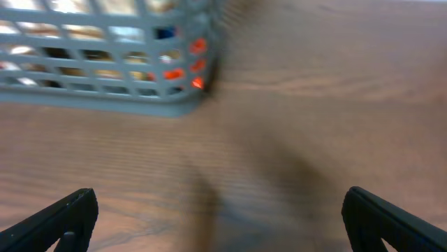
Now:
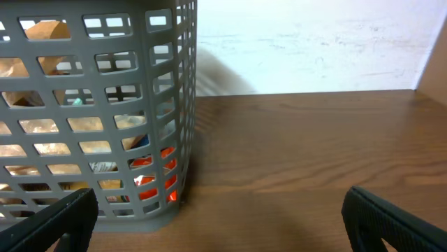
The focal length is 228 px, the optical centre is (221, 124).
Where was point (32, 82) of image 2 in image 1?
out of view
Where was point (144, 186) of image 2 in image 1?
[170, 64]
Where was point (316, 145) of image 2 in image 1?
[352, 55]
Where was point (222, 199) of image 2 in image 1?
[245, 96]
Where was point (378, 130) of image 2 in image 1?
[430, 46]
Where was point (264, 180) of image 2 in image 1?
[290, 83]
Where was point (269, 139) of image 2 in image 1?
[302, 43]
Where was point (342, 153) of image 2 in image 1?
[381, 66]
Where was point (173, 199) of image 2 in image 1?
[197, 85]
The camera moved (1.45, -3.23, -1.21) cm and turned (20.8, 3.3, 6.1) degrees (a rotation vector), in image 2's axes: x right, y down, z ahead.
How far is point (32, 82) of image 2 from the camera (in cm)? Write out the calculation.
In image 1: out of view, so can't triangulate
Depth ≈ 14.8 cm
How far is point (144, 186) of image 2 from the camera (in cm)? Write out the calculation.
In image 1: (170, 64)
Lens distortion: small
Corrected for the turn = (170, 64) rotated by (-20.8, -3.3, -6.1) degrees = (156, 154)
Disparity in y = 154 − 186 = -32 px
Pixels from centre = 154 − 124 = 30 px
Depth = (focal length × move down − pixels from centre × move ahead) ÷ disparity = (228 × (-3.23) − 30 × (-1.21)) ÷ (-32) = (-736.44 − (-36.3)) ÷ (-32) = -700.14 ÷ (-32) = 21.9 cm
